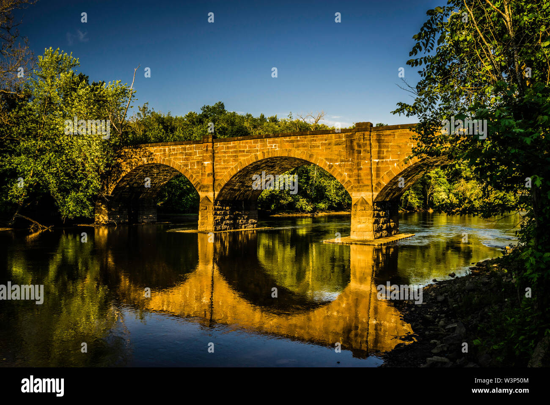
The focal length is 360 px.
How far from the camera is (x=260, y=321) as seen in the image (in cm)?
641

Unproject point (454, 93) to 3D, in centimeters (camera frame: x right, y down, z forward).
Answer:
(342, -208, 678)

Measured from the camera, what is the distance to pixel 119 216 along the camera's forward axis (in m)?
31.1

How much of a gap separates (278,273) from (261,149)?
12.5 metres

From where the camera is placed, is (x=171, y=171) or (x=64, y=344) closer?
(x=64, y=344)

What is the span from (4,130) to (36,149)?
2.49 metres

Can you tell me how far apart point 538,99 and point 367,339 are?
3929mm

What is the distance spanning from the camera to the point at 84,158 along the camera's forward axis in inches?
1007

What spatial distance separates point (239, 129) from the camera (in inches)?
2292

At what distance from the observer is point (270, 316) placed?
6730 millimetres

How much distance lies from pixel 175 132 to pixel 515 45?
5098 cm

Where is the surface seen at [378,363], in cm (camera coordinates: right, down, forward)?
(136, 211, 466)

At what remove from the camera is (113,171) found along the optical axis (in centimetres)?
2834

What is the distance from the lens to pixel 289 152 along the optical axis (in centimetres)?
2139

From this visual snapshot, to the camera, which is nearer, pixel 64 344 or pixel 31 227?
pixel 64 344

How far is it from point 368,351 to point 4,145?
94.3 ft

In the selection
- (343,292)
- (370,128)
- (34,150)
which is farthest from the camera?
(34,150)

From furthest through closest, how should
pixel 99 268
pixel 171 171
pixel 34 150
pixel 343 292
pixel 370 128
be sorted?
pixel 171 171 → pixel 34 150 → pixel 370 128 → pixel 99 268 → pixel 343 292

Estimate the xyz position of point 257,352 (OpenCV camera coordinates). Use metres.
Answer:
(-0.25, 2.10, 4.99)

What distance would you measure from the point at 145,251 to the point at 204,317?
9.84 meters

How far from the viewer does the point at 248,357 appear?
15.7 feet

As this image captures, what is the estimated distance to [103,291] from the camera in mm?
8500

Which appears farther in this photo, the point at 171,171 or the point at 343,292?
the point at 171,171
